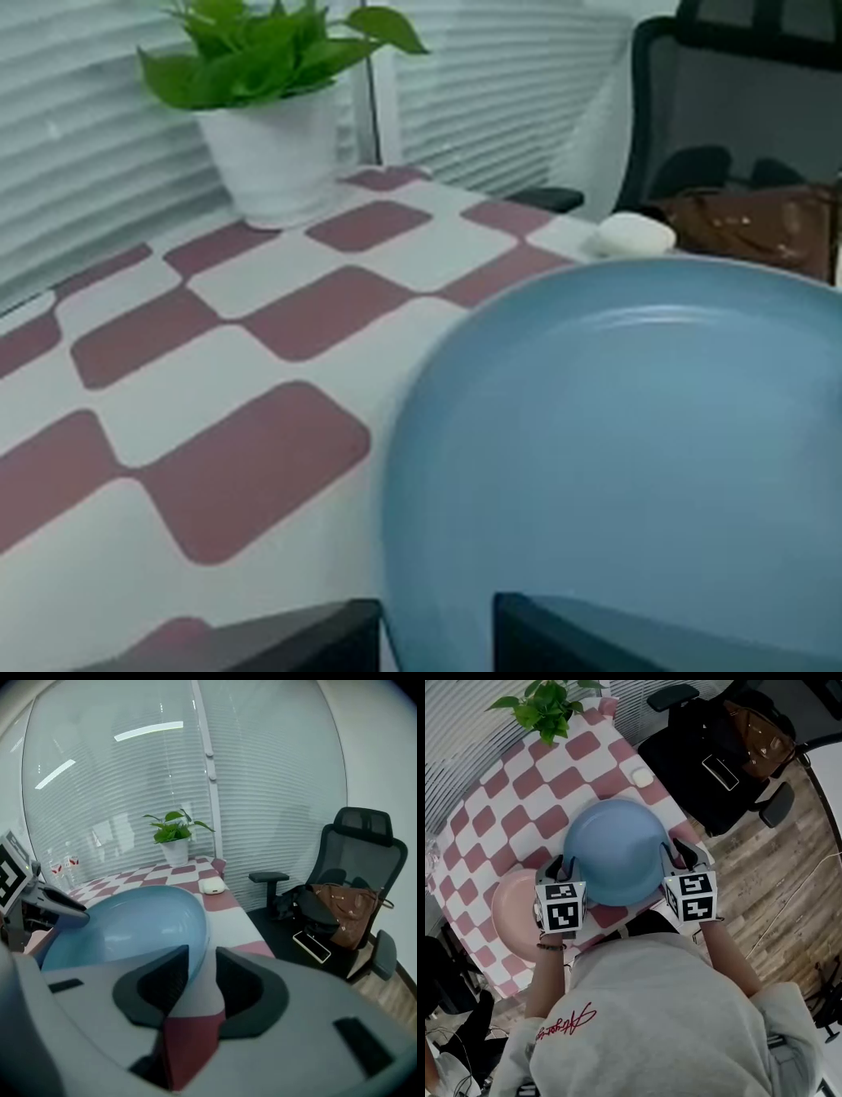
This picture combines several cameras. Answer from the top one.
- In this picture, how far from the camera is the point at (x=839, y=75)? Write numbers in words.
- sixty-five centimetres
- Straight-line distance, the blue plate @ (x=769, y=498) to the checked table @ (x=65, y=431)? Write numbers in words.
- thirty centimetres
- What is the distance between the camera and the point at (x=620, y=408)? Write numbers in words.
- eighteen centimetres
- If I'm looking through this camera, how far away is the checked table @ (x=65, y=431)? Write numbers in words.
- twenty centimetres
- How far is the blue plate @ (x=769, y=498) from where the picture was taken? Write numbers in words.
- fourteen centimetres
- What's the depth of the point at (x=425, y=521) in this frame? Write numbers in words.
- thirteen centimetres
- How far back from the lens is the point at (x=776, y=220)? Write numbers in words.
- sixty-eight centimetres
